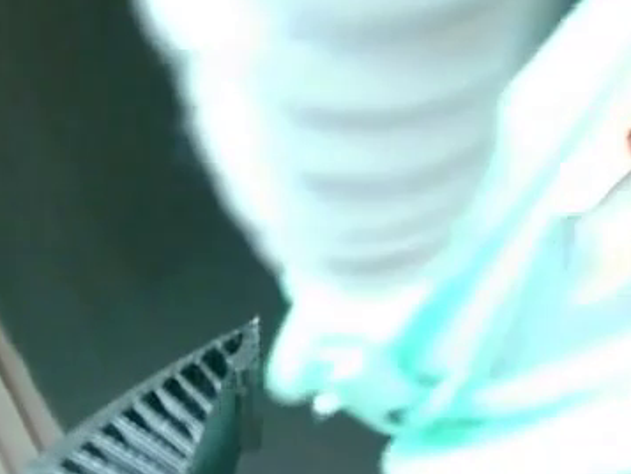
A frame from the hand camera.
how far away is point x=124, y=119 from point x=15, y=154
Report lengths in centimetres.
10.0 centimetres.

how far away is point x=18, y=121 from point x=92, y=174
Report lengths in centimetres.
6.1 centimetres.

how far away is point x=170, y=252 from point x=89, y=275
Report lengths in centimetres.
7.4 centimetres.

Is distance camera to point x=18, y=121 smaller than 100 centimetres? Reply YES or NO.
YES.

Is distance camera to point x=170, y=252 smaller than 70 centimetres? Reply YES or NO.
YES.

